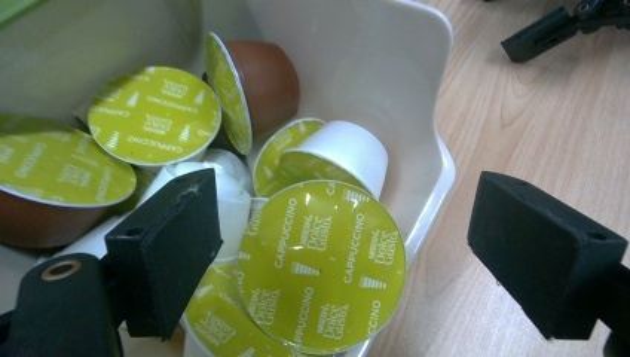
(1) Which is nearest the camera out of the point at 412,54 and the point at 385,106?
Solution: The point at 412,54.
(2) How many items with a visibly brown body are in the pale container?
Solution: Two items with a visibly brown body are in the container.
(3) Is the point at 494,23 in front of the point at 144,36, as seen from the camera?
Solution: No.
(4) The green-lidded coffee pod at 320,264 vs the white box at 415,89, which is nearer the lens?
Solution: The green-lidded coffee pod.
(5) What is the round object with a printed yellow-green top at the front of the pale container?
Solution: It is a cappuccino capsule for a coffee machine.
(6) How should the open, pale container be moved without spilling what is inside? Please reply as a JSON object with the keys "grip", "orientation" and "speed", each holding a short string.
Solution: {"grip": "Hold the rim or wall firmly, supporting the base if possible", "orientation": "Keep it upright and level", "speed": "Move slowly and smoothly"}
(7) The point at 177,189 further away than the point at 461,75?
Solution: No.
